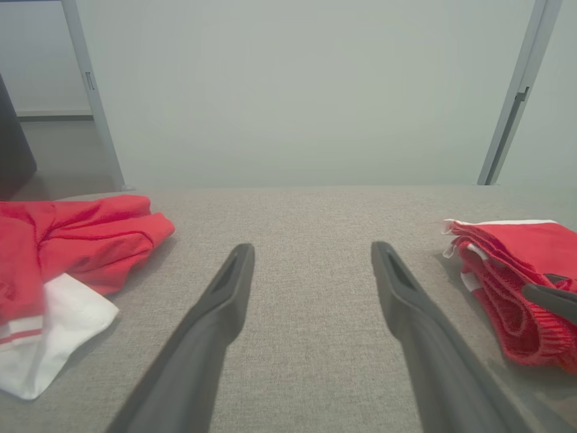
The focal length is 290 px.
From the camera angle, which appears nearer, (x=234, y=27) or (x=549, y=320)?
(x=549, y=320)

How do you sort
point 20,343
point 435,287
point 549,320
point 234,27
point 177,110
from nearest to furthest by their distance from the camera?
point 549,320
point 20,343
point 435,287
point 234,27
point 177,110

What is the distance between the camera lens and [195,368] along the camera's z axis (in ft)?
0.21

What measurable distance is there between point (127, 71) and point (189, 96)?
0.425 feet

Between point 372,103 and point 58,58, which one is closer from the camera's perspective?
point 372,103

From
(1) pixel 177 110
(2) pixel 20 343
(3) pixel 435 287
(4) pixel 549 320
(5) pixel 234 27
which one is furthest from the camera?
(1) pixel 177 110

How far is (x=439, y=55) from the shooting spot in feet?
2.12

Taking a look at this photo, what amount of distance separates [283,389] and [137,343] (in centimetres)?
11.1

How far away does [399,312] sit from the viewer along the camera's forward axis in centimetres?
7.6

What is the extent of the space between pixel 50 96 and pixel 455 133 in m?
2.83

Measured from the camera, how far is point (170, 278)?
0.27 metres

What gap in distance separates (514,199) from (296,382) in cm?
43.8

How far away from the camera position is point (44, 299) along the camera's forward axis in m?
0.21

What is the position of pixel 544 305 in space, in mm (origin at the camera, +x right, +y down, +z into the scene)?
(153, 53, 158)

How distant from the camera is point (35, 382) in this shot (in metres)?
0.19

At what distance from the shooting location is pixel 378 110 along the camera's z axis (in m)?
0.70

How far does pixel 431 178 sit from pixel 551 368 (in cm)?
68.0

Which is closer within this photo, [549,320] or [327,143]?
[549,320]

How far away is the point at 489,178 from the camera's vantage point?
802mm

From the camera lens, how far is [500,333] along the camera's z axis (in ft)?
0.66

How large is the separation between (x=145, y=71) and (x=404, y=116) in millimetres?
590

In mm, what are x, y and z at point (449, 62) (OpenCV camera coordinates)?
(368, -354, 652)

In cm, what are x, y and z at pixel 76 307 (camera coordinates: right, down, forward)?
(-14.7, 6.3, 21.4)
